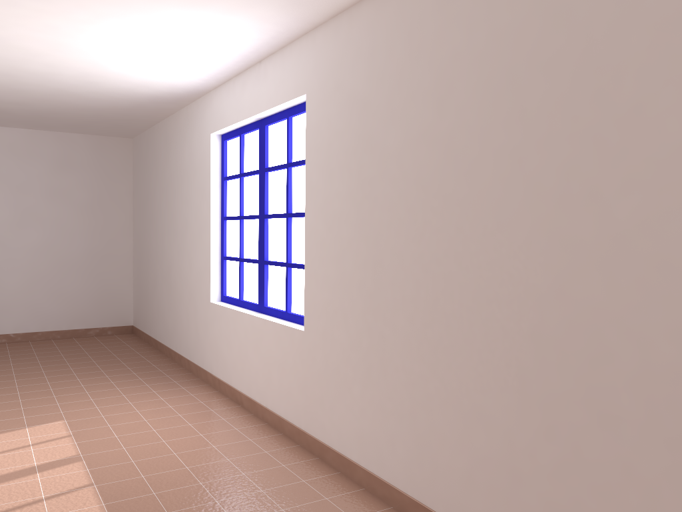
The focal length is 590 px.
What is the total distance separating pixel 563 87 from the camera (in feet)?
6.53

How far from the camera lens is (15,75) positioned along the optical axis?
15.0 ft

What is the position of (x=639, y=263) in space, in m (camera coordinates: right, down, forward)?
(0.89, 0.02, 1.77)

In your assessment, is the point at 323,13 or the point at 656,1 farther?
the point at 323,13

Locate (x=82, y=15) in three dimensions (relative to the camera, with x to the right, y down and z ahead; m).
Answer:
(-1.43, -1.33, 3.27)

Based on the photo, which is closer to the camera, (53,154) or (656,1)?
(656,1)

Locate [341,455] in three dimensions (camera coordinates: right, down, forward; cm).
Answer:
(0, 109, 322)

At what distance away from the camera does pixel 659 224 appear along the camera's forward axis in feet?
5.62

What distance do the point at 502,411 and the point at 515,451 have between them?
0.15 meters

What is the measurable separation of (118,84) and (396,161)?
303 centimetres

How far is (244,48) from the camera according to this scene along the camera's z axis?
383cm

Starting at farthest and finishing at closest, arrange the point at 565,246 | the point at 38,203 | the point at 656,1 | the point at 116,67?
the point at 38,203, the point at 116,67, the point at 565,246, the point at 656,1

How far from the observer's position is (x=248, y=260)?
458 centimetres

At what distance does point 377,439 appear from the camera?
2.95 m

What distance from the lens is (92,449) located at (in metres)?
3.54

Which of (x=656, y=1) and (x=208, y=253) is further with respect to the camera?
(x=208, y=253)

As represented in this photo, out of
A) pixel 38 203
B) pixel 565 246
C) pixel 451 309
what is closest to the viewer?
pixel 565 246

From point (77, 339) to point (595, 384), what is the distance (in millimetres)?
6658

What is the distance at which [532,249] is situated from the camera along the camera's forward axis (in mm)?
2109

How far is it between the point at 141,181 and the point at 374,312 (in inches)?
200

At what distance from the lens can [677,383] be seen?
1.67 metres

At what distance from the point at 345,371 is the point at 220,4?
2050 mm

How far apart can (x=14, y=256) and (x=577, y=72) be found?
6.80 metres
